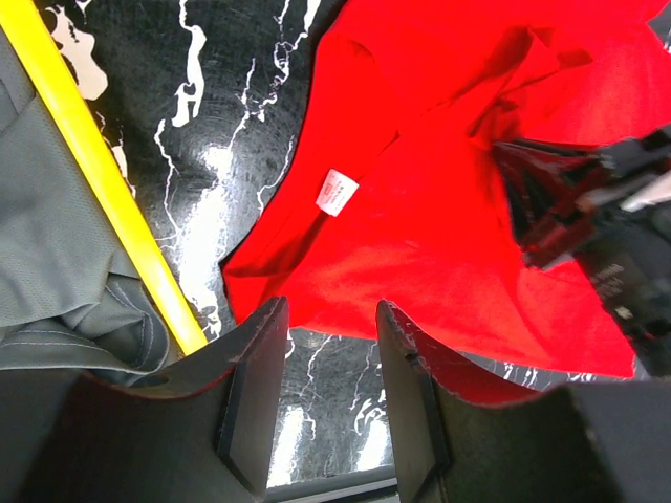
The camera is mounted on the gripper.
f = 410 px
Prompt: camera frame is x right, y up, z backward. where is the small white neck label, in millimeters?
Response: (1, 43, -264)

